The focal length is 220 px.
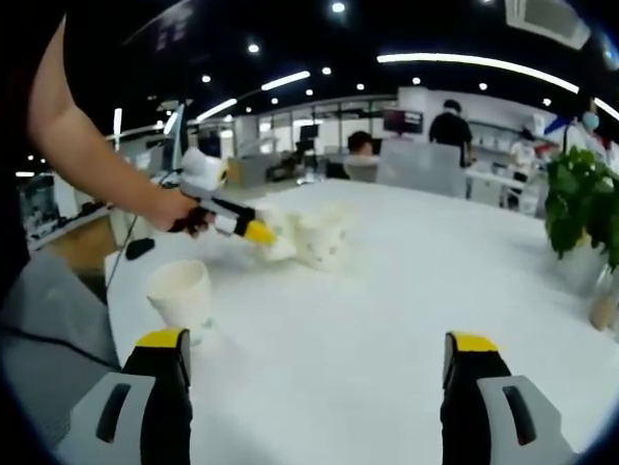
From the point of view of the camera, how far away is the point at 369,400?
0.506 ft

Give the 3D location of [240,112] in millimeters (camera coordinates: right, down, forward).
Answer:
(-1887, -3239, 5110)

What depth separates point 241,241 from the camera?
50.5cm

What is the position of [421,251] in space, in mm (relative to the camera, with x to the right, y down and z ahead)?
(233, 39, 416)

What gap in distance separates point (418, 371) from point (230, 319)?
0.239m

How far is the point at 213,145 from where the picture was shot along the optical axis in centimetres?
519.9

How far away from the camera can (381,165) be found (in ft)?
3.710

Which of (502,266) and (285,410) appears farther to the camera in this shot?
(502,266)

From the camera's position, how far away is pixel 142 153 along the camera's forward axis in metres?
4.470

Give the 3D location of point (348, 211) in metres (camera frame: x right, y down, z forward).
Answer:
(0.077, -0.042, 0.423)

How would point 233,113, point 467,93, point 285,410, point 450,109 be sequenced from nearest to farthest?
point 285,410, point 450,109, point 467,93, point 233,113

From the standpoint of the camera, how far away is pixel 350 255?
41.9 cm

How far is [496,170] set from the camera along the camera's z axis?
3.182 m

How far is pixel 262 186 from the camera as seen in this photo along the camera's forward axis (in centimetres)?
534.0

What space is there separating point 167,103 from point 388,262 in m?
5.986

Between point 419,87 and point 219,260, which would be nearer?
point 219,260

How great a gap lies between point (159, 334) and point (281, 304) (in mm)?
220

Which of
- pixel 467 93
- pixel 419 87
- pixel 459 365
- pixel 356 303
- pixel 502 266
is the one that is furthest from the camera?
pixel 419 87

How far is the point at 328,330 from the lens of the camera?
247mm

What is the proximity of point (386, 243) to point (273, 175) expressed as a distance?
5457mm

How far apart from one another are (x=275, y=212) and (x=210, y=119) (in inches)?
241.16

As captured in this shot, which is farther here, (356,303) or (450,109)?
(450,109)

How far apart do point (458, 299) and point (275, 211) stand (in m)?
0.322
